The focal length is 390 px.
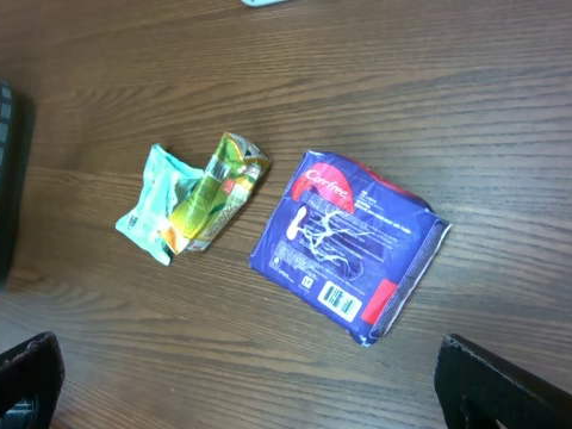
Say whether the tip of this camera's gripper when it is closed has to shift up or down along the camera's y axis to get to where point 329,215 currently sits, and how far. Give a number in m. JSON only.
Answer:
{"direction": "up", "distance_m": 0.034}

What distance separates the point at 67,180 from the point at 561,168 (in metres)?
0.583

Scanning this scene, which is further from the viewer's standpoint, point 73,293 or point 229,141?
point 73,293

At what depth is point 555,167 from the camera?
0.324 m

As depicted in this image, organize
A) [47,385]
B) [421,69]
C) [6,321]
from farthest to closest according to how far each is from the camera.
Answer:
[6,321] → [421,69] → [47,385]

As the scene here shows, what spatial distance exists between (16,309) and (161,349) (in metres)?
0.292

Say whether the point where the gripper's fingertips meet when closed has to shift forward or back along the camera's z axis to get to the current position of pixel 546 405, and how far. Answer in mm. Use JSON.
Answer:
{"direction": "back", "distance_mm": 29}

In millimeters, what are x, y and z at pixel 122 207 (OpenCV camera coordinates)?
(-218, -9, 494)

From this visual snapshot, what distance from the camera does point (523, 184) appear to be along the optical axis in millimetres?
331

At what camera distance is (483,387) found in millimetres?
81

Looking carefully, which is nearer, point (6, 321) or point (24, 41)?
point (6, 321)

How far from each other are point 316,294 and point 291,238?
0.168 feet

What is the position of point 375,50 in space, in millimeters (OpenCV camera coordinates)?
(87, -161, 388)

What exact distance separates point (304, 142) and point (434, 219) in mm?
160

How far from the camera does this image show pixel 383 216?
314mm

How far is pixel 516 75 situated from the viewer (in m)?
0.341

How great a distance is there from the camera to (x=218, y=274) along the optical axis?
429 millimetres

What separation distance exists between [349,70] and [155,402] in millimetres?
429

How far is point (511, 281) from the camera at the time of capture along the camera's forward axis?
0.327 metres

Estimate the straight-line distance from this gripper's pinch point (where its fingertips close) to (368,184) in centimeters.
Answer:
24.9

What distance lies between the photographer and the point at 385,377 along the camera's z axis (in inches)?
13.90

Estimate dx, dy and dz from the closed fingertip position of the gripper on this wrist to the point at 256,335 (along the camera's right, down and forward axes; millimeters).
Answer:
(-21, 92, 309)

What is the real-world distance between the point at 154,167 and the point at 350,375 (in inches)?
12.04

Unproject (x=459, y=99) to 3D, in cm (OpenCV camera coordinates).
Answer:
(15.2, -10.1, 35.5)

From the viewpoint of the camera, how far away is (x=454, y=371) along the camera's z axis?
0.091 metres

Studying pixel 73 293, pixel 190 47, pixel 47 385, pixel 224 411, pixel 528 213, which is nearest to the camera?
pixel 47 385

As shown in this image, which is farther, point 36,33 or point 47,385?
point 36,33
